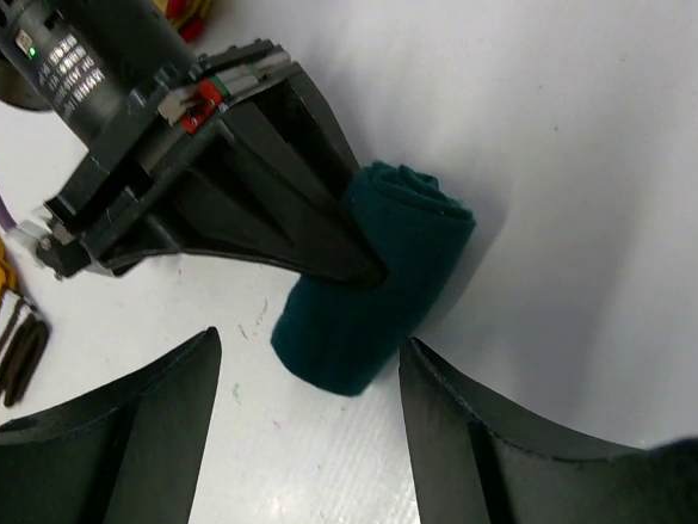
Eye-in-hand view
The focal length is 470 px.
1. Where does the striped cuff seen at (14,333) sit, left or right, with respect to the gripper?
Left, that's it.
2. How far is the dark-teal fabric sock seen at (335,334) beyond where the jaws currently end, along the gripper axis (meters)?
About 0.022 meters.
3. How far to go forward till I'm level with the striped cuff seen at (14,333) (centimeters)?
That'd be 10.4 centimeters.
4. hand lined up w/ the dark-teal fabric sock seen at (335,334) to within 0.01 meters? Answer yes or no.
no
